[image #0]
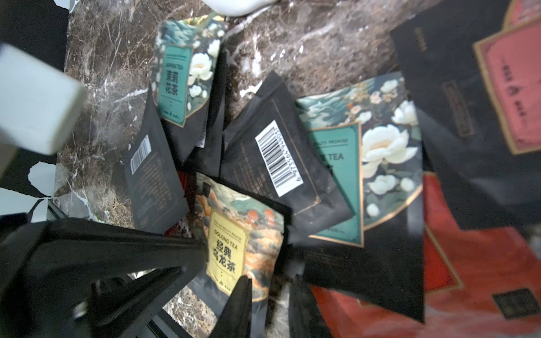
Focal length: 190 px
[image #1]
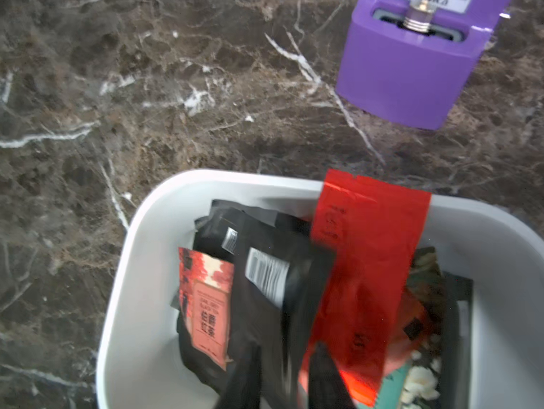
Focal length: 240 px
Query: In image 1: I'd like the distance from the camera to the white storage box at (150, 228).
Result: The camera is 166 mm from the white storage box at (150, 228).
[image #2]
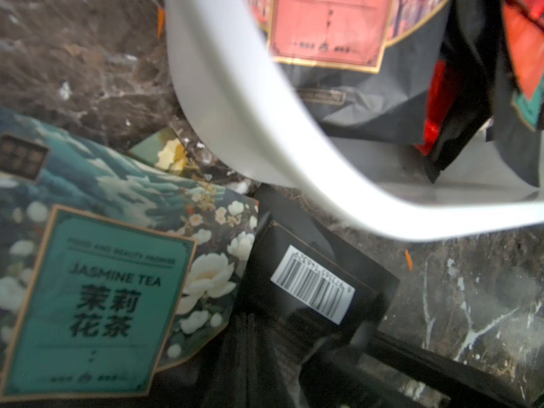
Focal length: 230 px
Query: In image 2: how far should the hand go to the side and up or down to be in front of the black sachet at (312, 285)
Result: Move 24 mm right and 19 mm up to align with the black sachet at (312, 285).
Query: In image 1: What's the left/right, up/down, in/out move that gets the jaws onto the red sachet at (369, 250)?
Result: About 44 mm right, 15 mm up and 41 mm forward.
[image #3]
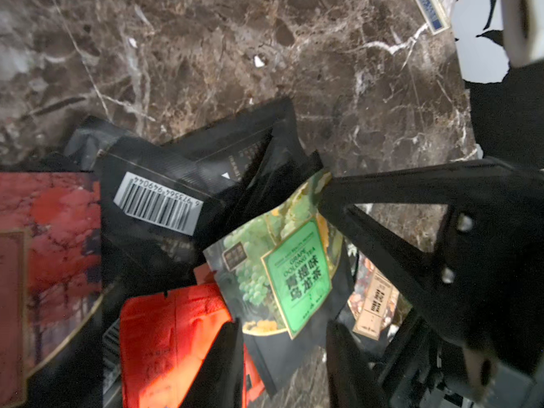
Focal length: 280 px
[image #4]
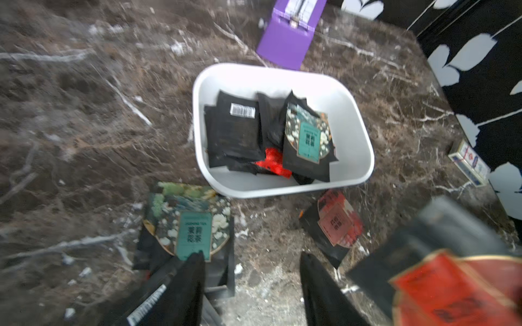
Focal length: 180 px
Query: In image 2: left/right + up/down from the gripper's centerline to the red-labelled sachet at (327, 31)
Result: 23 mm right and 99 mm up to line up with the red-labelled sachet at (327, 31).
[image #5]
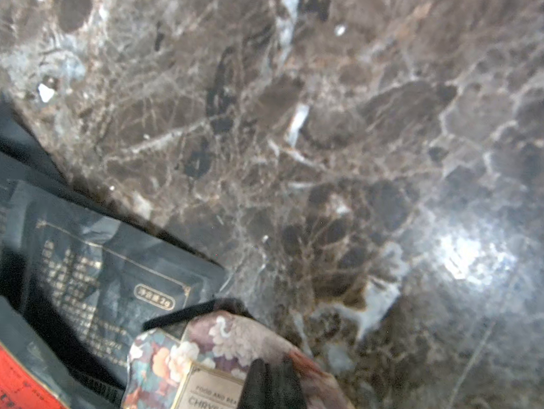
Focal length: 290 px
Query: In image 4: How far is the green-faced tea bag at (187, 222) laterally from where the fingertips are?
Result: 77 mm left.
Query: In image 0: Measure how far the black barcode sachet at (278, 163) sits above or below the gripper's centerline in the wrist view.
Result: Around 47 mm up, I think.
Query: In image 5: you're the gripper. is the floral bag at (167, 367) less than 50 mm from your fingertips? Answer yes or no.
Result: Yes
